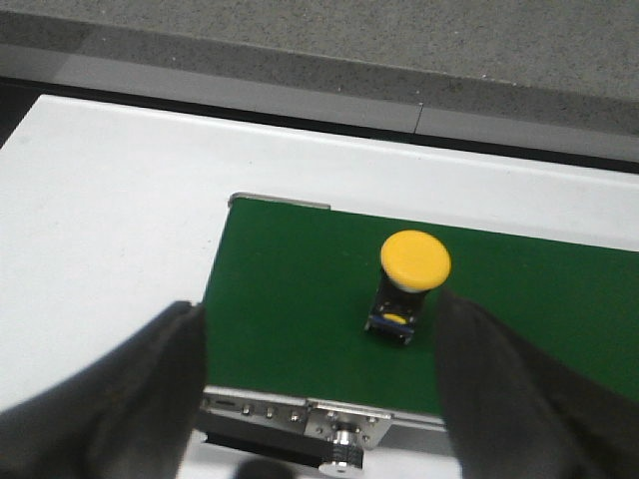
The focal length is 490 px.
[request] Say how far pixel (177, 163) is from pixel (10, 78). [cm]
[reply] Approximately 22.7cm.
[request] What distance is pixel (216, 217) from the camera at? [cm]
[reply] Depth: 45.5cm.
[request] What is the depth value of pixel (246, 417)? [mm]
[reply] Approximately 300mm.
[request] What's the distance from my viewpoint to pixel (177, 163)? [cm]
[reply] It's about 49.4cm away.
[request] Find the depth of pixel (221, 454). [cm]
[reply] Its depth is about 32.8cm.
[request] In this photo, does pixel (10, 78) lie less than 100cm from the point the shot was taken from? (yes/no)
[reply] yes
